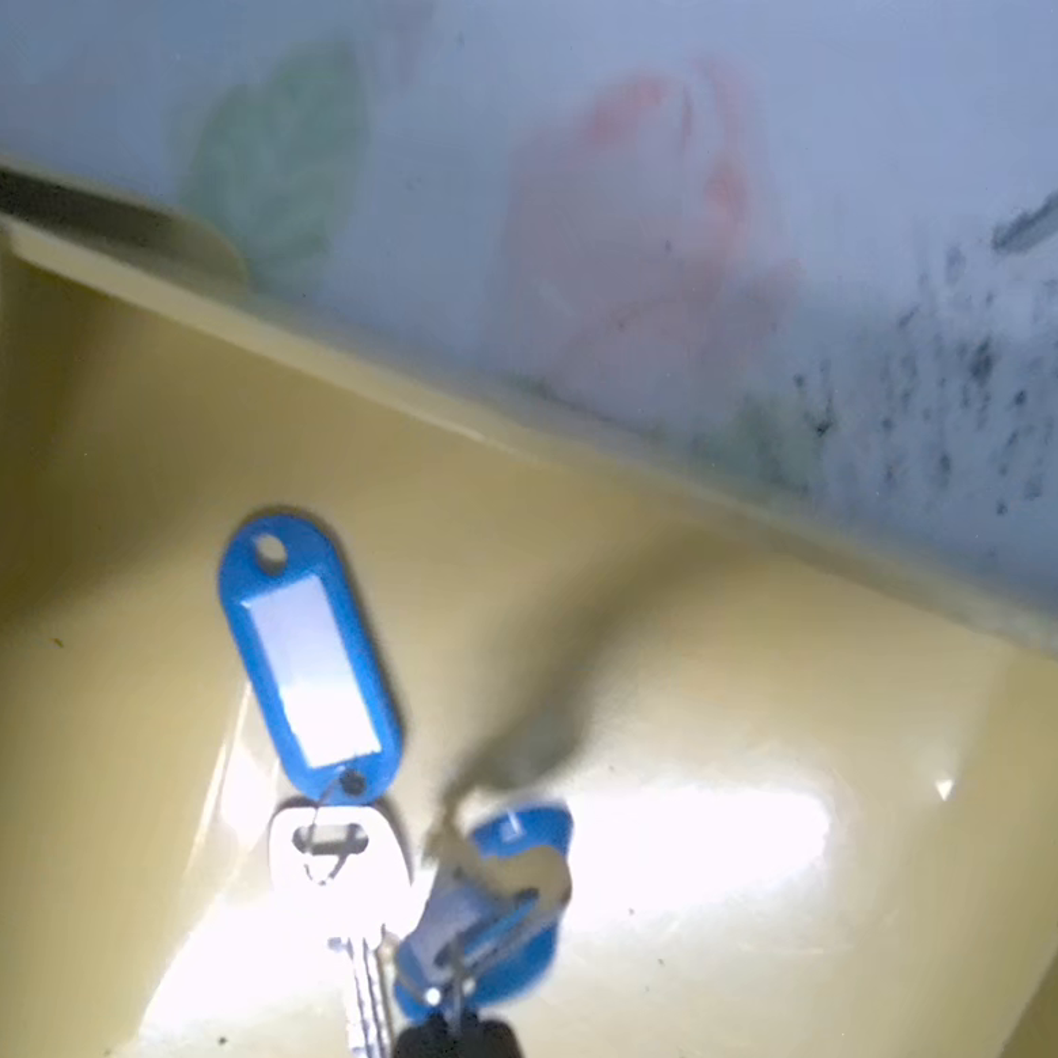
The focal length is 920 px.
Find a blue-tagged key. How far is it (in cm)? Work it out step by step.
Location: (299, 629)
Edges: (259, 517), (359, 800)
Size in the image = sqrt((359 - 259)^2 + (800 - 517)^2) = 300 px
Physical size ≈ 4.9 cm
Distance = focal length * physical size / size in the image = 920 * 4.9 / 300 = 15.0 cm
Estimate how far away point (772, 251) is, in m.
0.134
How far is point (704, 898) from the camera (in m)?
0.153
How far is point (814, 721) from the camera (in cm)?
14.3
